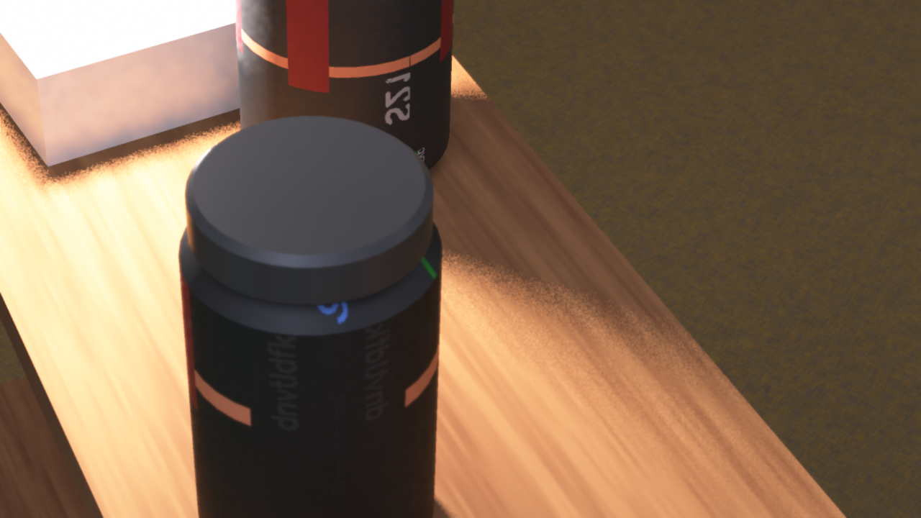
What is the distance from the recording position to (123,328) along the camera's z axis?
0.587 m

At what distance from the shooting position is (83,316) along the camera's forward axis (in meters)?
0.591

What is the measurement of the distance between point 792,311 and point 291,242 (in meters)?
2.059

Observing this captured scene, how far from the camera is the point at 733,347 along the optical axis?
238.7 cm

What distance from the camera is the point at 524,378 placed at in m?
0.575

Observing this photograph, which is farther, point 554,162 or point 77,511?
point 554,162

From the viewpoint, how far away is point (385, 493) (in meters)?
0.486

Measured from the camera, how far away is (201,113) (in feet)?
2.203

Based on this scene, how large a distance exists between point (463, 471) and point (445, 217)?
0.381 ft

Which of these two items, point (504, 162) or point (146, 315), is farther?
point (504, 162)

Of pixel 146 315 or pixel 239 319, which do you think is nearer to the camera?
pixel 239 319

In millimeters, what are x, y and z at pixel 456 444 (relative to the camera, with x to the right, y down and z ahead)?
(-1, 53, 553)

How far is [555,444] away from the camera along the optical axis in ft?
1.817

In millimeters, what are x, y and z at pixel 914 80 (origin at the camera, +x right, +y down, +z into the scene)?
(670, -264, 2864)

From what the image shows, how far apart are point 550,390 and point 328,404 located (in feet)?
0.417

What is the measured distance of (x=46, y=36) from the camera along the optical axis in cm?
64.7

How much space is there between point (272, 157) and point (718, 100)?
2.389 m
